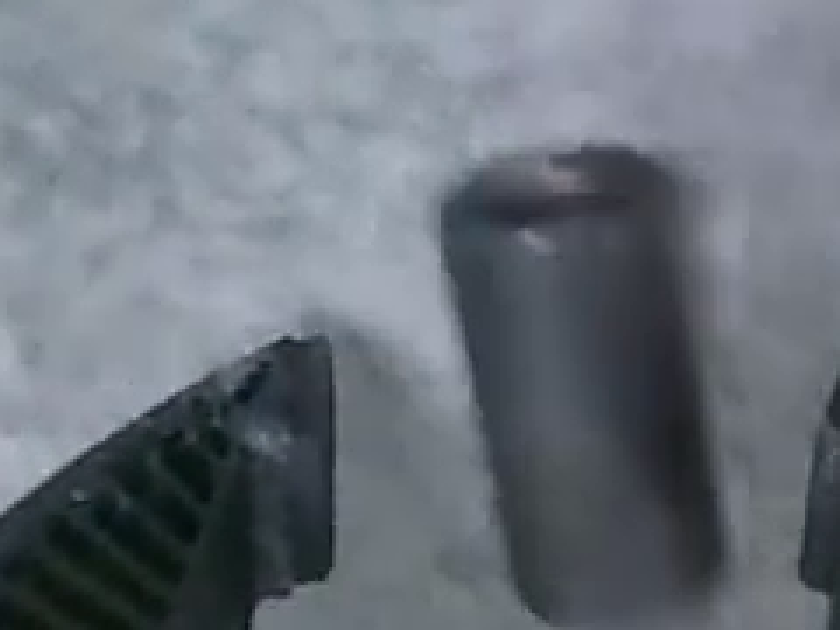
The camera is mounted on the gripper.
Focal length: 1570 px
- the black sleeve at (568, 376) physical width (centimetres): 2
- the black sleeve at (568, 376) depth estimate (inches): 5
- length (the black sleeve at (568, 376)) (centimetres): 4
